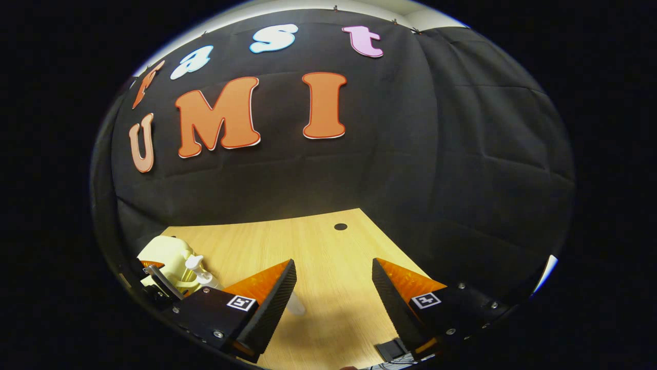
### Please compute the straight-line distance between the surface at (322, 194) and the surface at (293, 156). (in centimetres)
21.9

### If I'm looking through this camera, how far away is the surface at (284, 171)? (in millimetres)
602

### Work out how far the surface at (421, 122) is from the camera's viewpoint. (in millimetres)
536

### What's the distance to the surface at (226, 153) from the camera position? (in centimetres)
50.5

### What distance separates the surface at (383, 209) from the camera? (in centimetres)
78.5

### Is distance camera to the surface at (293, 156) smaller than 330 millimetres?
no

